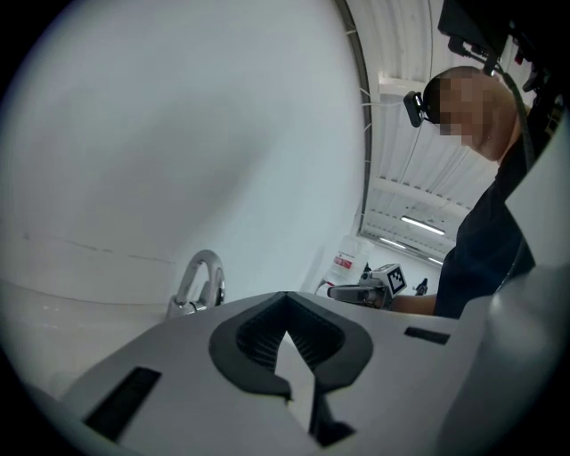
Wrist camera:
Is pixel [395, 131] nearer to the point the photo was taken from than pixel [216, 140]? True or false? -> False
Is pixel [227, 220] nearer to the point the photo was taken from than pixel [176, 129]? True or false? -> False
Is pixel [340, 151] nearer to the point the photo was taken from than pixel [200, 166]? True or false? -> False
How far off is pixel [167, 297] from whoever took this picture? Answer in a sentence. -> It's 257 mm away.
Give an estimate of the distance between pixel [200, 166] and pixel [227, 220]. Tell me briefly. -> About 160 mm, straight-line.
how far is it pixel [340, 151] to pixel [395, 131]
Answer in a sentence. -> It's about 1342 mm.
